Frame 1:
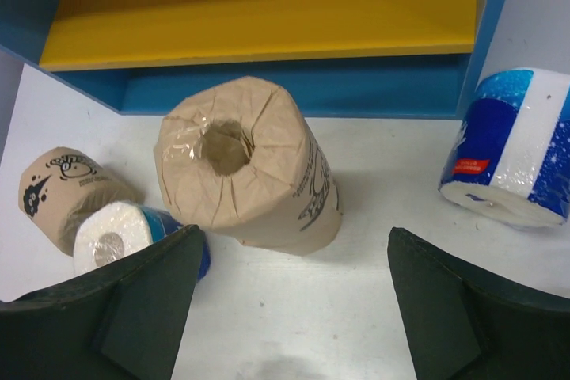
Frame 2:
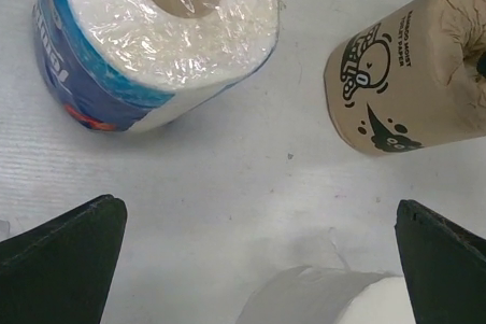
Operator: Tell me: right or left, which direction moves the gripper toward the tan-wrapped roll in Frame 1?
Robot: left
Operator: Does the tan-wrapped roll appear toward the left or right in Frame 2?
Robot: right
